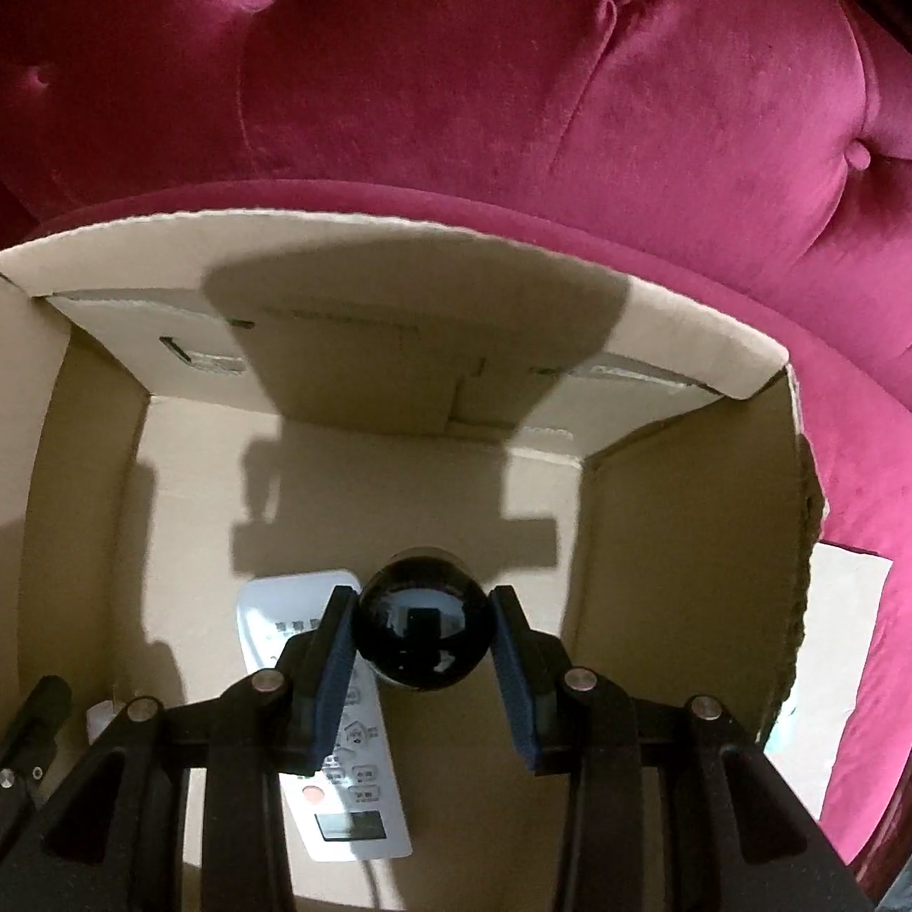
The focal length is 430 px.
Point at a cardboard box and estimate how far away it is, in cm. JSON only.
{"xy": [184, 407], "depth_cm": 17.8}
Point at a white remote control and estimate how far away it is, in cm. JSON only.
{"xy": [348, 815], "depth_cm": 13.6}
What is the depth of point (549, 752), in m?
0.063
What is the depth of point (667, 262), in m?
0.217
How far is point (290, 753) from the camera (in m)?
0.062
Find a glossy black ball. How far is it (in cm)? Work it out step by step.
Pixel: (422, 621)
Edges: (374, 575), (470, 671)
Apparent size = sqrt((470 - 374)**2 + (671 - 575)**2) = 136 px
True size ~ 3.6 cm
Distance from the camera = focal length * true size / apparent size = 430 * 3.6 / 136 = 11.4 cm
